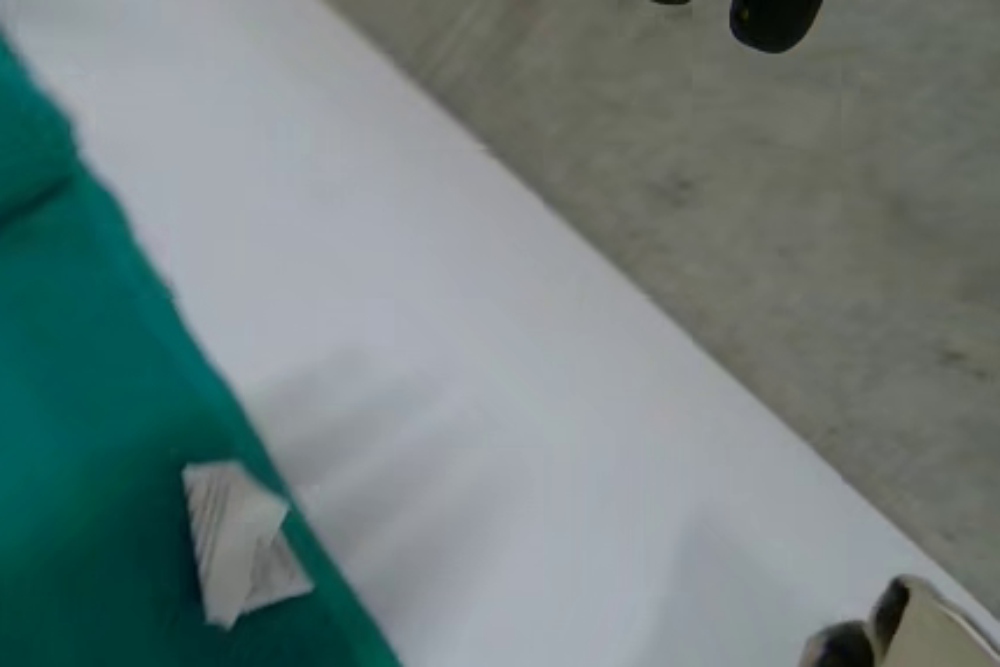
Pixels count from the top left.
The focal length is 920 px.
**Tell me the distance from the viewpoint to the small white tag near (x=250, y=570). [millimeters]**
About 271 mm from the camera.

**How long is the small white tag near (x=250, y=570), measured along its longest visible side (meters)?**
Roughly 0.047 m at its longest.

